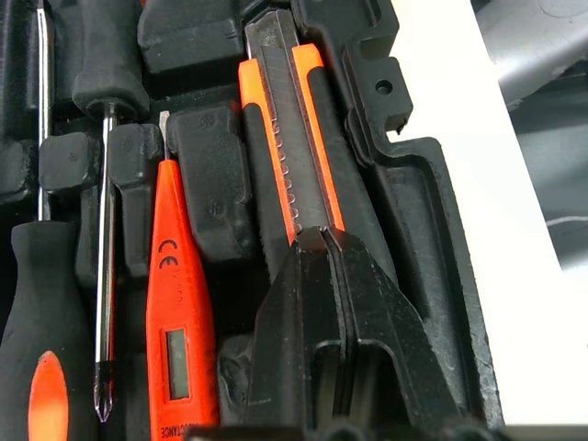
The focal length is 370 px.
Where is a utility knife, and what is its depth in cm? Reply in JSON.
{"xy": [292, 174], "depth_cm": 10.9}
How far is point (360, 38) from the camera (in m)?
0.113
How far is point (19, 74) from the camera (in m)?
0.133
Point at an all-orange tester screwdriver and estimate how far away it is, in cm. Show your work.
Position in the image: (175, 321)
Edges: (147, 290), (208, 288)
Size in the image = √((208 − 147)² + (290 − 288)²) = 61 px
True size ≈ 1.7 cm
Depth = focal length × true size ÷ size in the image = 370 × 1.7 ÷ 61 = 10.3 cm
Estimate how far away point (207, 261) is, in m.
0.107
